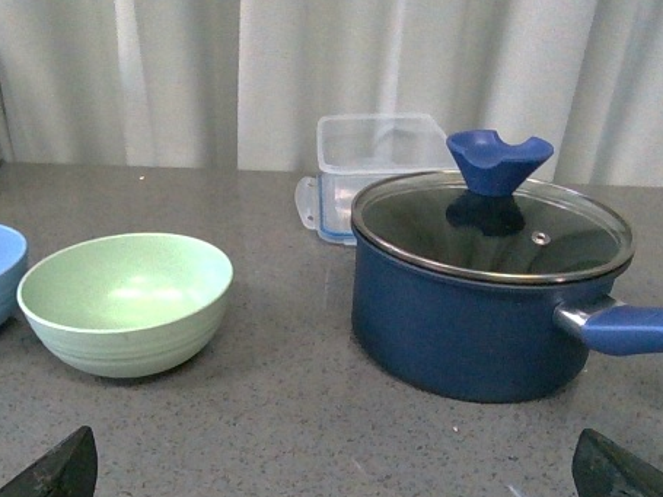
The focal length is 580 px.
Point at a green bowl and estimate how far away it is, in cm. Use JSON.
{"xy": [127, 305], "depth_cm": 41.6}
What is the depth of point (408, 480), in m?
0.290
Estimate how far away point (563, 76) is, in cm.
63.0
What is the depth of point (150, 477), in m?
0.293
